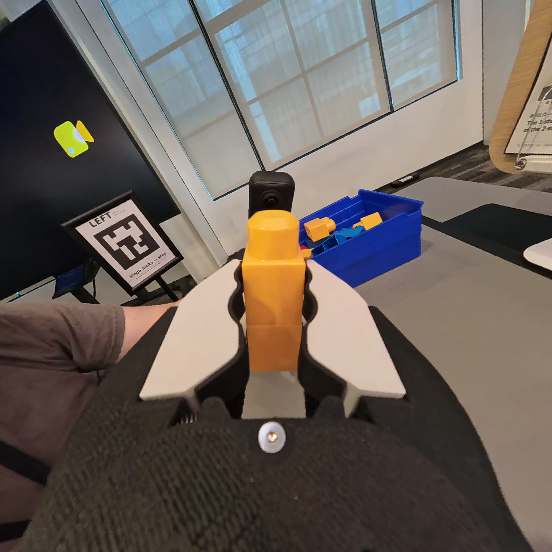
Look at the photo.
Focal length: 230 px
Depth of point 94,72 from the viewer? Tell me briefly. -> 189.3 cm.
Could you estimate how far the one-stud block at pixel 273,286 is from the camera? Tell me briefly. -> Maybe 11.7 cm.
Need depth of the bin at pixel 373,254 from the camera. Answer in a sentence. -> It's 39.8 cm away.
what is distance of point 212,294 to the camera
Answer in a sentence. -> The camera is 9.9 cm from point 212,294.
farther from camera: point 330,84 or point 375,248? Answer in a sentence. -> Point 330,84 is deeper.
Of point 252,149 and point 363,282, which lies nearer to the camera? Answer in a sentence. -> Point 363,282 is closer to the camera.
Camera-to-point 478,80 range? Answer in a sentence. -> The camera is 243.4 cm from point 478,80.
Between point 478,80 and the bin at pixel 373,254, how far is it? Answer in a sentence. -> It's about 347.1 cm.
